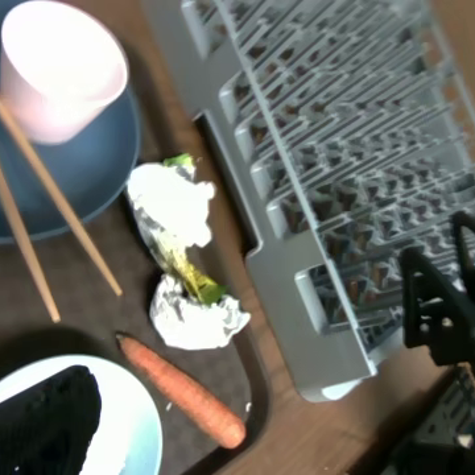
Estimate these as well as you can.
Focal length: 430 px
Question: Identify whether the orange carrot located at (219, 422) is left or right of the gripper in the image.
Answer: left

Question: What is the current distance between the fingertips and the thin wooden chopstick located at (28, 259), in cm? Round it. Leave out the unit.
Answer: 25

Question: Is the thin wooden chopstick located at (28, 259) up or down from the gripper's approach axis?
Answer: down

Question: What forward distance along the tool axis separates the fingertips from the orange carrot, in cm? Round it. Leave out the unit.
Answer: 17

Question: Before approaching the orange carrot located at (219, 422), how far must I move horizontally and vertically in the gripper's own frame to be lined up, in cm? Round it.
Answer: left 6, down 21

